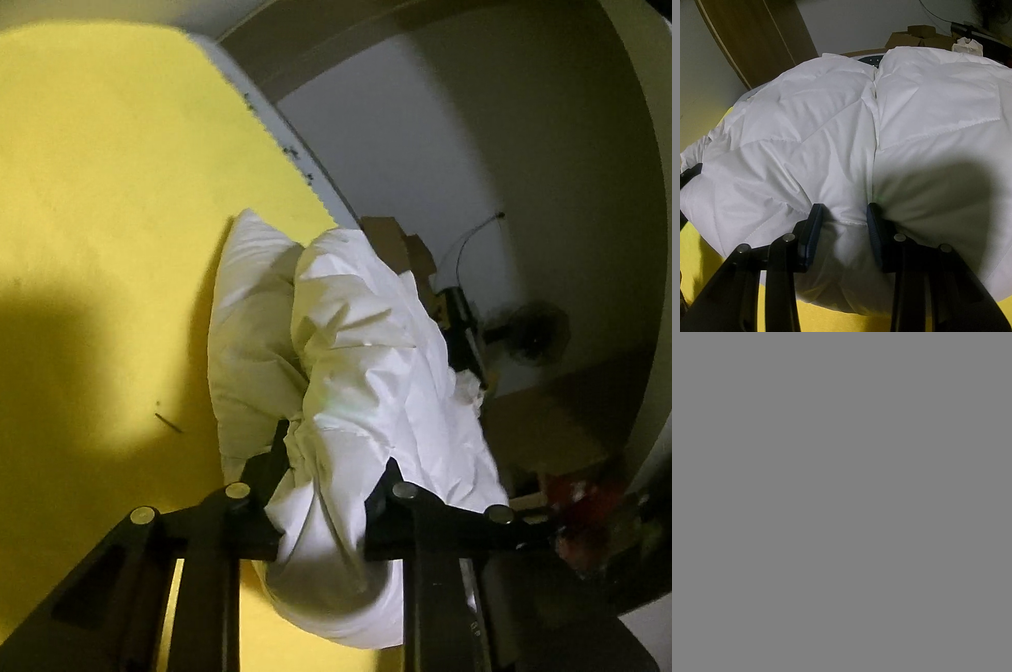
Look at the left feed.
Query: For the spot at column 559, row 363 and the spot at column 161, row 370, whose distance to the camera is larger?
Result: The spot at column 559, row 363
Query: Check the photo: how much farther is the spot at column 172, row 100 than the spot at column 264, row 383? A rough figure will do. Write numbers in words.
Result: Fifty-two millimetres
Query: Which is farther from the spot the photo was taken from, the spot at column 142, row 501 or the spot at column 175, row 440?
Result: The spot at column 175, row 440
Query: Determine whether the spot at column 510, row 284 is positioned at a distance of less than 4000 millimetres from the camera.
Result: Yep
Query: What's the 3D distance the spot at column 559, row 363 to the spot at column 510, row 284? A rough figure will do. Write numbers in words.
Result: Nine hundred sixty-seven millimetres
